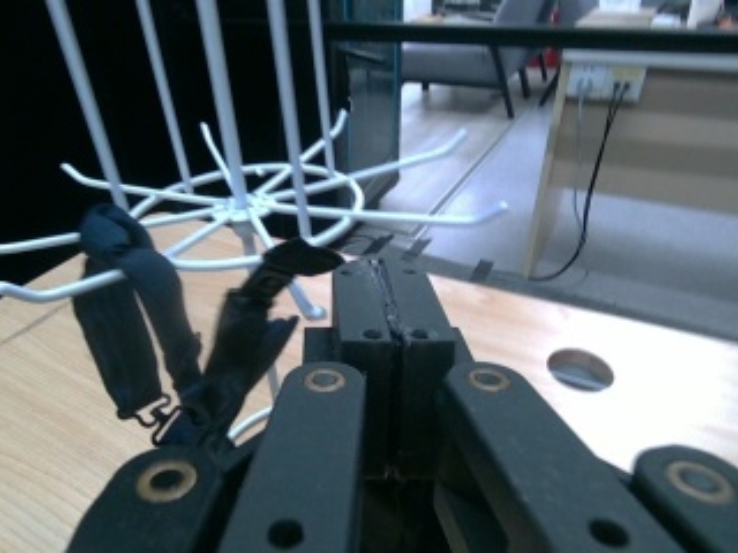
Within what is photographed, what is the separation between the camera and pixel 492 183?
7.390 feet

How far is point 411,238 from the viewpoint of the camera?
1.886m

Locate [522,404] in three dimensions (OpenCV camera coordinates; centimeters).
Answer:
(2.0, 1.7, 6.8)

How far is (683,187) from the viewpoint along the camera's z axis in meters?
1.330

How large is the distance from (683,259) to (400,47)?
119.9 centimetres

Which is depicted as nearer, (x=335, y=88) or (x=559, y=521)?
(x=559, y=521)

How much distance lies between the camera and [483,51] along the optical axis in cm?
283.6

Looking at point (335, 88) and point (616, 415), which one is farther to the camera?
point (335, 88)

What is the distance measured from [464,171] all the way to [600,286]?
0.967 meters

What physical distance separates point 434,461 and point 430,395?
0.012m

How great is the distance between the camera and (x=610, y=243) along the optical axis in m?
1.826

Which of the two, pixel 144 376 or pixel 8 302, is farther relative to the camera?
pixel 8 302

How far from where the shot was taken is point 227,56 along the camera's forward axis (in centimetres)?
126.4

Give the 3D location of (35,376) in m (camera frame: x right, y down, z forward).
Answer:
(-0.283, 0.085, 0.405)

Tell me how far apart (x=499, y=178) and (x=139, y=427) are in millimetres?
2149

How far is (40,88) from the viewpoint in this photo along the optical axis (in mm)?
956

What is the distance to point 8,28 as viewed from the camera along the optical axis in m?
0.872

